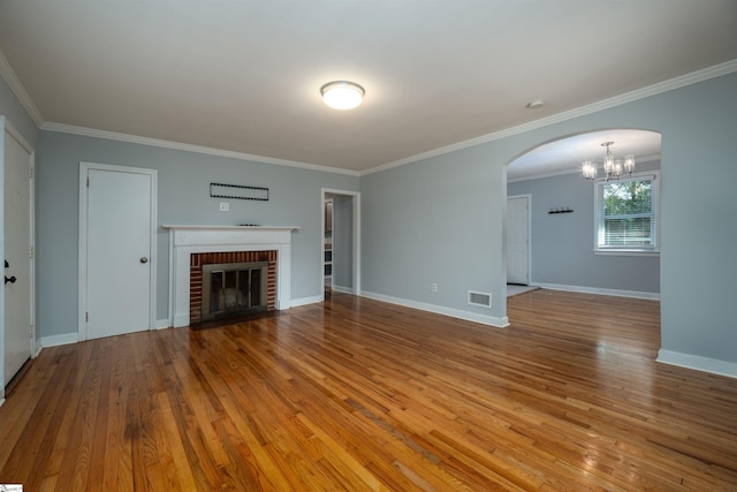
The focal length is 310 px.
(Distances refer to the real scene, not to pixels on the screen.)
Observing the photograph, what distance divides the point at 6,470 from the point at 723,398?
4.46 metres

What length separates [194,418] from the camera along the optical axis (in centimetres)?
203

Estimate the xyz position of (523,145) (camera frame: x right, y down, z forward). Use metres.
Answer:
(1.89, -1.22, 3.79)

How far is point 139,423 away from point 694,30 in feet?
14.5

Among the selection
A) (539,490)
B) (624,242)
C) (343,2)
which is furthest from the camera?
(624,242)

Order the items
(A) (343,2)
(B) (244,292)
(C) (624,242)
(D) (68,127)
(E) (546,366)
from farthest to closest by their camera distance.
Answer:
1. (C) (624,242)
2. (B) (244,292)
3. (D) (68,127)
4. (E) (546,366)
5. (A) (343,2)

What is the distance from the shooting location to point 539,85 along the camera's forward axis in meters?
2.77

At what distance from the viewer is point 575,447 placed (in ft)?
5.74

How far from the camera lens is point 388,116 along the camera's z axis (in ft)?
11.3

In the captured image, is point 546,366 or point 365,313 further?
point 365,313

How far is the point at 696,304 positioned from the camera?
2.71 m

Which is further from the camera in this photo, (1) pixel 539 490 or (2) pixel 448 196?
(2) pixel 448 196

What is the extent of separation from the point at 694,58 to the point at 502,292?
2.77 metres

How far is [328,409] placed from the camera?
2150 mm

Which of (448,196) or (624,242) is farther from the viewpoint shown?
(624,242)

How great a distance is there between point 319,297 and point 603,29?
5.05 meters

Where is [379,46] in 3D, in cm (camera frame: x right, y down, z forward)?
(8, -140, 218)

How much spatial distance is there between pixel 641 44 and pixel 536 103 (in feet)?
3.06

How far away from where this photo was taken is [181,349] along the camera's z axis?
3312 millimetres

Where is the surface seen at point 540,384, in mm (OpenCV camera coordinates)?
(1392, 1118, 2514)

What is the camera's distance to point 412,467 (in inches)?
63.1

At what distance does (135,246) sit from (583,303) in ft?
22.8

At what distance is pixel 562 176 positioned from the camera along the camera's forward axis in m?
6.74
